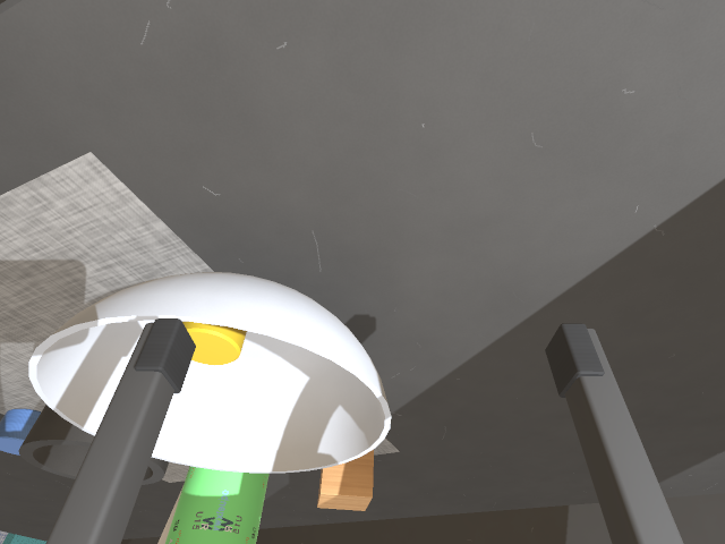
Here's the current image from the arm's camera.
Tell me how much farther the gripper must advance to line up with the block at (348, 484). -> That'd be 3.5cm.
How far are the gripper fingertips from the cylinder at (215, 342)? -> About 12.0cm.
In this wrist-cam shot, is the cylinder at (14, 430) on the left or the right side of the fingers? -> Should be left.
